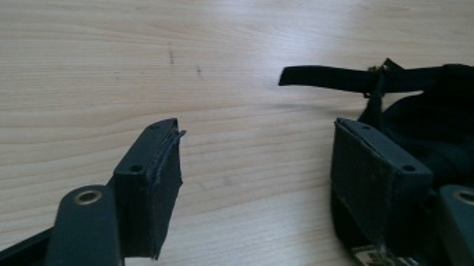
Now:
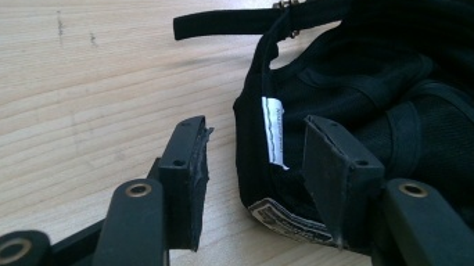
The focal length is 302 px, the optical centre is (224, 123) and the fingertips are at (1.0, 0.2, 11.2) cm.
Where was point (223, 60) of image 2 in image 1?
[312, 108]
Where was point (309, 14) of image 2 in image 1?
[399, 81]
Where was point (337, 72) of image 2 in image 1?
[419, 136]
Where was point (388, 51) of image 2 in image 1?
[466, 124]
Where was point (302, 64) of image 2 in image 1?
[382, 122]
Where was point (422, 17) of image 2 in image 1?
out of view
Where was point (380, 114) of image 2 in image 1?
[465, 181]
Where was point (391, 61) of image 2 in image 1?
[473, 134]
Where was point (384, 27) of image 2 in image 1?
[462, 101]
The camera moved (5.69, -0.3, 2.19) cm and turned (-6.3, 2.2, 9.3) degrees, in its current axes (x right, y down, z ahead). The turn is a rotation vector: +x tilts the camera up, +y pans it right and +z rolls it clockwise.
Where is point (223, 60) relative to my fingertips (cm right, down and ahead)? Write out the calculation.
Same point in image 1: (312, 108)
Lens distortion: small
Without the rotation = (312, 108) rotated by (6.3, -2.2, -9.3) degrees = (294, 62)
Parallax in x = 294 - 223 = 71 px
Pixels from centre = 294 - 224 = 70 px
Depth = (focal length * move right - pixels from centre * move ahead) / parallax = (302 * 5.69 - 70 * 2.19) / 71 = (1718.38 - 153.3) / 71 = 1565.08 / 71 = 22.0 cm
Right of the camera = (x - centre x) * depth / focal length = (223 - 224) * 22.0 / 302 = -0.1 cm
Down from the camera = (y - centre y) * depth / focal length = (60 - 123) * 22.0 / 302 = -4.6 cm
Offset = (right, down, depth) - fingertips = (-0.1, -4.6, 22.0) - (1.0, 0.2, 11.2) = (-1.1, -4.8, 10.8) cm
Between the fingers? no
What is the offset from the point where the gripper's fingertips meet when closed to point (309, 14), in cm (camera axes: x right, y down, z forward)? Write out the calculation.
Same point in image 1: (399, 81)
Lens distortion: small
Without the rotation = (399, 81) rotated by (6.3, -2.2, -9.3) degrees = (377, 21)
Parallax in x = 377 - 309 = 68 px
Pixels from centre = 377 - 224 = 153 px
Depth = (focal length * move right - pixels from centre * move ahead) / parallax = (302 * 5.69 - 153 * 2.19) / 68 = (1718.38 - 335.07) / 68 = 1383.31 / 68 = 20.3 cm
Right of the camera = (x - centre x) * depth / focal length = (309 - 224) * 20.3 / 302 = 5.7 cm
Down from the camera = (y - centre y) * depth / focal length = (14 - 123) * 20.3 / 302 = -7.3 cm
Offset = (right, down, depth) - fingertips = (5.7, -7.3, 20.3) - (1.0, 0.2, 11.2) = (4.7, -7.5, 9.1) cm
Between the fingers? no
